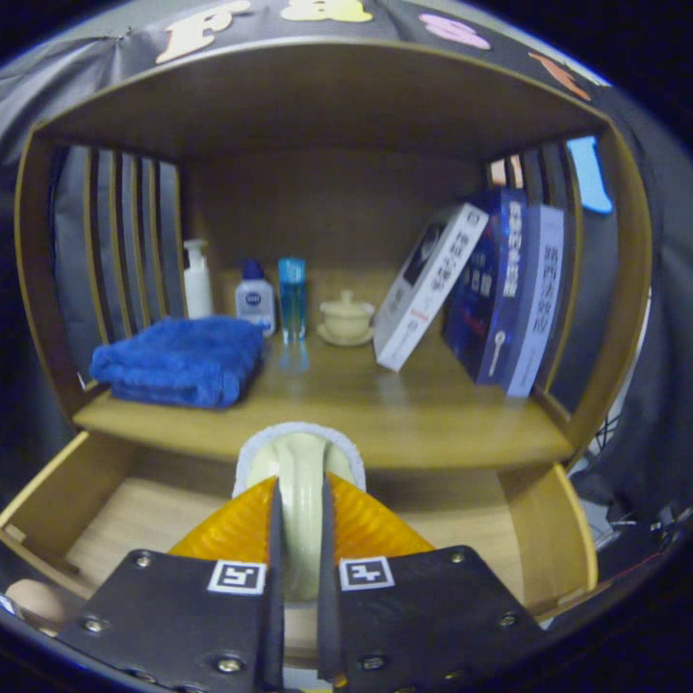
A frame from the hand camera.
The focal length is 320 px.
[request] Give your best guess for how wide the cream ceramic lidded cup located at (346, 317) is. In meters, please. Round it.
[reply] 0.07
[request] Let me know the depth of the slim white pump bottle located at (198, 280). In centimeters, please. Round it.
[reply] 47
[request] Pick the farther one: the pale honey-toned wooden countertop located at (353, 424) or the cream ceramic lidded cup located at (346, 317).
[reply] cream ceramic lidded cup
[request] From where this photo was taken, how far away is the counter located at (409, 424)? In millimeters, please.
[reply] 286
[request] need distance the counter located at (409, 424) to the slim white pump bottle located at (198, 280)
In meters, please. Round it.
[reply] 0.39
